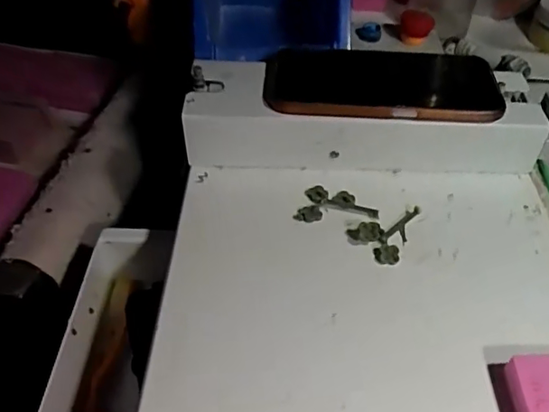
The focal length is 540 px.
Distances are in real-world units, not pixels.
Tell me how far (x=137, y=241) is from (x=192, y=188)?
62 mm

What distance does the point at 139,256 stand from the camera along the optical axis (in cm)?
42.5

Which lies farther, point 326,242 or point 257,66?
point 257,66

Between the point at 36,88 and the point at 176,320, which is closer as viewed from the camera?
the point at 176,320

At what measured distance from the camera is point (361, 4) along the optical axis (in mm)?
566

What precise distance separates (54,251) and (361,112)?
253mm

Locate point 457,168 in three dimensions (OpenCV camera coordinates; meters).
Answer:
(0.135, -0.028, 0.388)

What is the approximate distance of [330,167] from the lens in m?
0.390

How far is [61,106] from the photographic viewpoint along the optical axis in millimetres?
630

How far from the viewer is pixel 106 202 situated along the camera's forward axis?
0.485m

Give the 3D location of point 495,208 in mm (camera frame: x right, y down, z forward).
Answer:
(155, 2, 366)

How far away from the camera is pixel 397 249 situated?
1.096ft

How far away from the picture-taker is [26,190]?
0.508 meters

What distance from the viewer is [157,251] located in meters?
0.421

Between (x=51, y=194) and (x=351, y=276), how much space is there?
265 millimetres

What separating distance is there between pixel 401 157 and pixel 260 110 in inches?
4.15

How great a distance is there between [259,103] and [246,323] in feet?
0.490

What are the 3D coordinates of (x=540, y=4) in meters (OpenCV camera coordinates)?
(0.282, -0.214, 0.548)

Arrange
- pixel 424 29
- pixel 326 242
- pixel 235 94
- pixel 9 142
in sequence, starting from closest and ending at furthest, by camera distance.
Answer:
pixel 326 242 → pixel 235 94 → pixel 424 29 → pixel 9 142

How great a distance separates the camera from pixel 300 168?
391 millimetres

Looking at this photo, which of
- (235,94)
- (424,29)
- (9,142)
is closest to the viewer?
(235,94)

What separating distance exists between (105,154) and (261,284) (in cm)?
21.6

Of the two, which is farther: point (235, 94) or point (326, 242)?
point (235, 94)
